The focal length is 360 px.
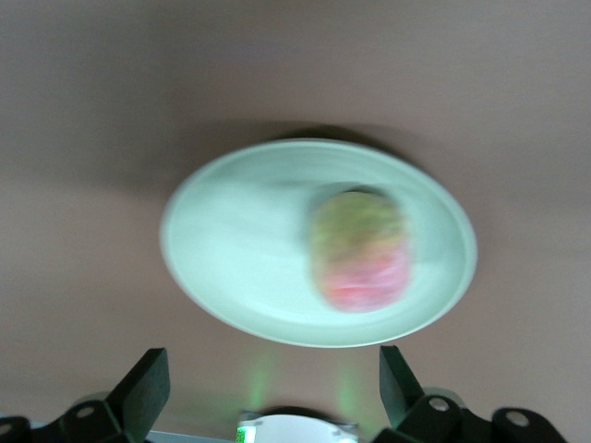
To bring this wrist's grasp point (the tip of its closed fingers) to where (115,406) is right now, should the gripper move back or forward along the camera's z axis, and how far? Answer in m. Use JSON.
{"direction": "back", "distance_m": 0.052}

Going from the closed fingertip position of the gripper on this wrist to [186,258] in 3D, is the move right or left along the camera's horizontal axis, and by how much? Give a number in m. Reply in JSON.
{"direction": "left", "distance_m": 0.078}

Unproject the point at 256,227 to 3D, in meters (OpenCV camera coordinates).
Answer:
(-0.031, 0.003, 0.270)

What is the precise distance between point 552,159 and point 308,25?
164 millimetres

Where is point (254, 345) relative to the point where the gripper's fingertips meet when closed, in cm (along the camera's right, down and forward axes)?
(-4.0, 8.3, 25.2)

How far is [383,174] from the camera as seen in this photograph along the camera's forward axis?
223mm

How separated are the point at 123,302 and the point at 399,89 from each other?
34.6 cm

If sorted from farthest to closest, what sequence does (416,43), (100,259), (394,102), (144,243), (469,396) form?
(469,396) > (100,259) > (144,243) > (394,102) > (416,43)

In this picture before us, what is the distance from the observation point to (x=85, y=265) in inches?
13.54

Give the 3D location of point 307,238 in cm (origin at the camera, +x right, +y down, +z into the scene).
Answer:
(0.7, 1.2, 27.2)

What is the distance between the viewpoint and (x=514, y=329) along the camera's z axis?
1.101 ft

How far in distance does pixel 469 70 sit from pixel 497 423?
165mm

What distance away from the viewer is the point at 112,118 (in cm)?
22.9

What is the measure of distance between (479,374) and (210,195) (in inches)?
14.36

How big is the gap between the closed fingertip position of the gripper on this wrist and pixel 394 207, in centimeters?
11.9

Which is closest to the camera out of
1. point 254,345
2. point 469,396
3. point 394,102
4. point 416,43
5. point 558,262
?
point 416,43

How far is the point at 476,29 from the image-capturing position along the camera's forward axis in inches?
6.78

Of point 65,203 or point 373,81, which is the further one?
point 65,203

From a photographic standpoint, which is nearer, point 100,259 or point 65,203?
point 65,203

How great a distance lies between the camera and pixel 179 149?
0.240 meters

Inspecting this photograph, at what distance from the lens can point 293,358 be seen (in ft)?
1.402

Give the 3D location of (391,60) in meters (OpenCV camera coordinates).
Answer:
(0.049, -0.085, 0.186)

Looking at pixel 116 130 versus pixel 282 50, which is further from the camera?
pixel 116 130

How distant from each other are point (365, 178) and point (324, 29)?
90 mm

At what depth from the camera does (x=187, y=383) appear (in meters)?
0.519

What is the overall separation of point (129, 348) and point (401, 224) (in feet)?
1.325

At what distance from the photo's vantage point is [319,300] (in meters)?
0.323
